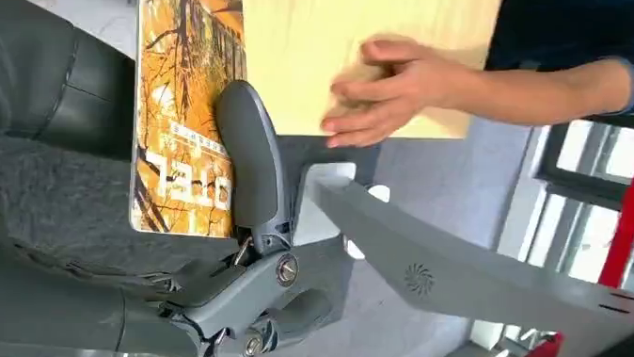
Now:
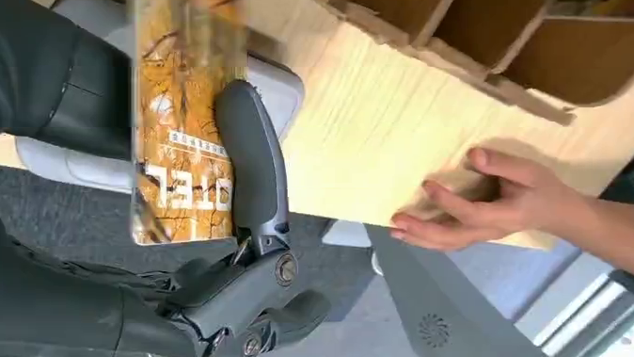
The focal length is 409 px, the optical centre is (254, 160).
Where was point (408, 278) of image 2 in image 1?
[380, 242]
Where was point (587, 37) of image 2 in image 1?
out of view
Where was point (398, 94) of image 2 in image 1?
[281, 7]
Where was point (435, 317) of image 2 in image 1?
[416, 266]
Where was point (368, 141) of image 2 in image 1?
[272, 54]
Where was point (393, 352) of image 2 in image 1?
[400, 333]
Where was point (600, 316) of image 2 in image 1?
[556, 230]
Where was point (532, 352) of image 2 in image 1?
[506, 261]
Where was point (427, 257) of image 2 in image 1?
[389, 217]
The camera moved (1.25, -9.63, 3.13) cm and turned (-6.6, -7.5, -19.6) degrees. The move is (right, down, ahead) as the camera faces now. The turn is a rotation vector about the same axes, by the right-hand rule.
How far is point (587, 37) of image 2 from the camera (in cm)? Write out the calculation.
In image 1: out of view, so can't triangulate
Estimated depth ~ 12.7 cm
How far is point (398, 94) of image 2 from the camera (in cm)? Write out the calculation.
In image 1: (281, 7)
Lens distortion: small
Without the rotation = (281, 7) rotated by (6.6, 7.5, 19.6) degrees = (400, -24)
Shift in y = -24 - 94 = -118 px
Pixels from centre = -24 - 160 = -184 px
Depth = (focal length * move down - pixels from centre * move ahead) / shift = (409 * (-9.63) - (-184) * 3.13) / (-118) = (-3938.67 - (-575.92)) / (-118) = -3362.75 / (-118) = 28.5 cm
